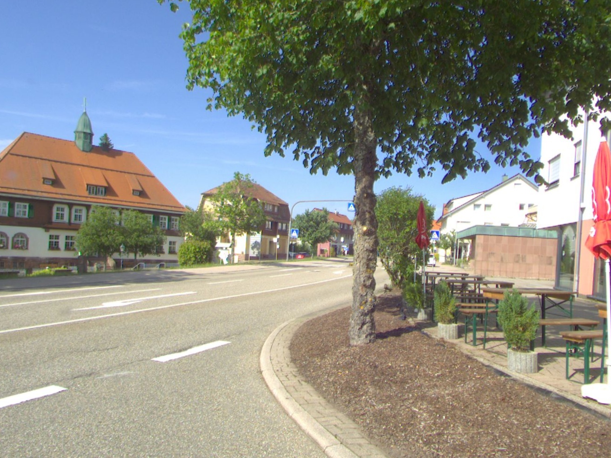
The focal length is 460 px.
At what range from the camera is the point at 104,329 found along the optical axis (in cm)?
822

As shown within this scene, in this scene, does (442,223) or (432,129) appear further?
(442,223)

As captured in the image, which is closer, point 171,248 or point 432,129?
point 432,129

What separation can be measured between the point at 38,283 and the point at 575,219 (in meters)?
19.2

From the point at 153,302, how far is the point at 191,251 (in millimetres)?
22648

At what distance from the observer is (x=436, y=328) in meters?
7.75

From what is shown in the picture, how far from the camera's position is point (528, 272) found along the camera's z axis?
31665mm

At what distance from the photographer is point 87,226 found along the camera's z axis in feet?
170

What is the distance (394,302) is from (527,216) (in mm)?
45415

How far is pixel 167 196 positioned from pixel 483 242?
51.1 metres

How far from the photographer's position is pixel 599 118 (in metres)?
7.13

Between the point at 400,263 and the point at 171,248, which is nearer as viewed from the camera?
the point at 400,263

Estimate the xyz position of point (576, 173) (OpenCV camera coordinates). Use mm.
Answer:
(10170, -2009, 17466)

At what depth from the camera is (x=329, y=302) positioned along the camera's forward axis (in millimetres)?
13822

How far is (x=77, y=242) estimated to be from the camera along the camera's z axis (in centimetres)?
5957

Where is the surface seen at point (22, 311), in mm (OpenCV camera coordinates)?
(-6225, 1744, 9838)

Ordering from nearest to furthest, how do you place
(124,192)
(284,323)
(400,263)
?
(284,323)
(400,263)
(124,192)

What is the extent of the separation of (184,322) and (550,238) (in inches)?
1152

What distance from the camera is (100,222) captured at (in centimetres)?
5344

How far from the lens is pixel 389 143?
7803 mm

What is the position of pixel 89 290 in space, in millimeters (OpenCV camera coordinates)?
(-6868, 1885, 14329)

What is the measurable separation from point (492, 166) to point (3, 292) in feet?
44.1

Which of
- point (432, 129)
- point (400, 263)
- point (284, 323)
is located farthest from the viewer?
point (400, 263)
